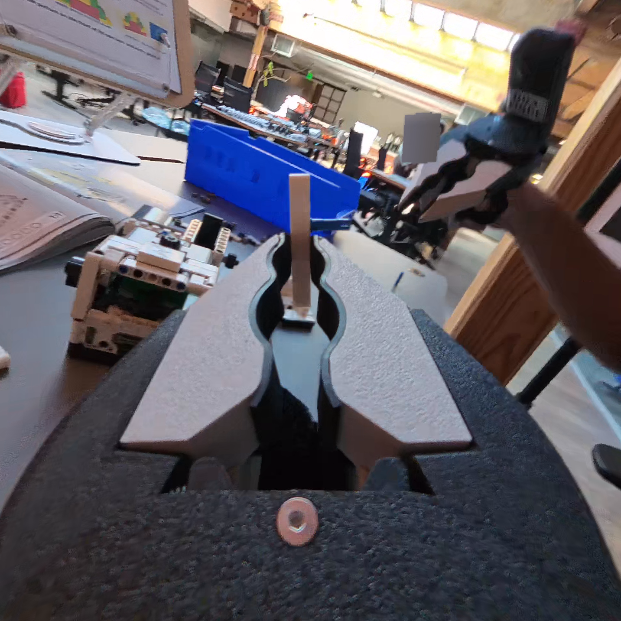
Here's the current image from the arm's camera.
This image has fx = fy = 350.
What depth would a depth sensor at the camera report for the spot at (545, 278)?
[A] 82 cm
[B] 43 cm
B

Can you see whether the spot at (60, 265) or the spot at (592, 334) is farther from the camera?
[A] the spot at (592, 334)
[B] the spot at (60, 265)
A

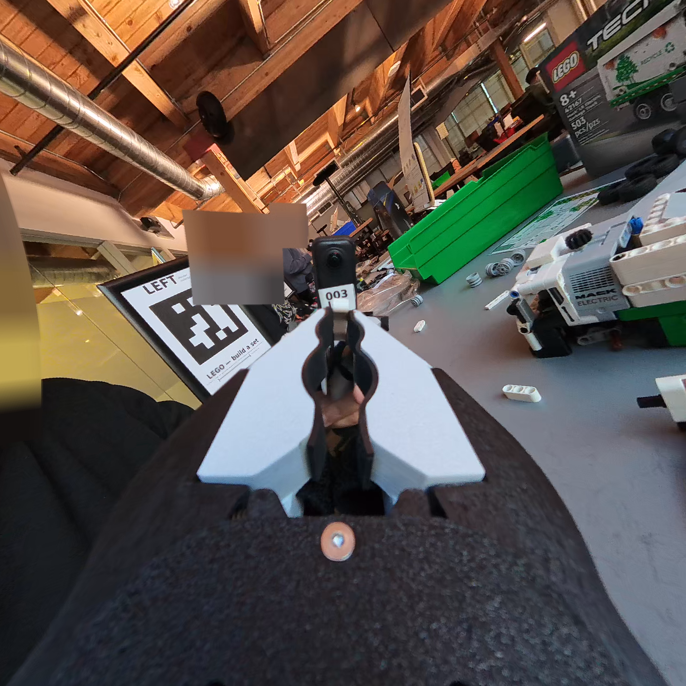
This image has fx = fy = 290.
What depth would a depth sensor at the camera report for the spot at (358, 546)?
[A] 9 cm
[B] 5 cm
B

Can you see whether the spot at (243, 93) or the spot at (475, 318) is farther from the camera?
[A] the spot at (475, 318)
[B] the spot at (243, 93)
B

